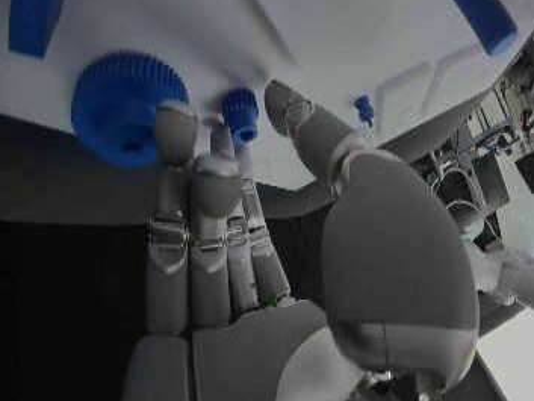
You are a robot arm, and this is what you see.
The small blue peg width, in inches? Just the number.
=> 0.7
Can you see whether the blue gear or the small blue peg is farther from the camera?
=> small blue peg
